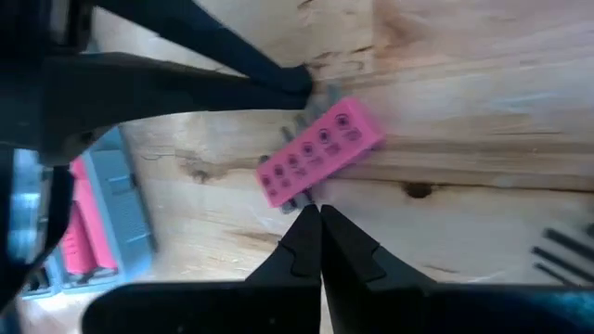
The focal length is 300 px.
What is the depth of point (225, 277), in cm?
15.9
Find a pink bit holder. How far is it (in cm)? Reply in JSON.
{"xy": [343, 134], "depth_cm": 10.0}
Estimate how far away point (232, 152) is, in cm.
14.0
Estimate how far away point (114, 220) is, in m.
0.17
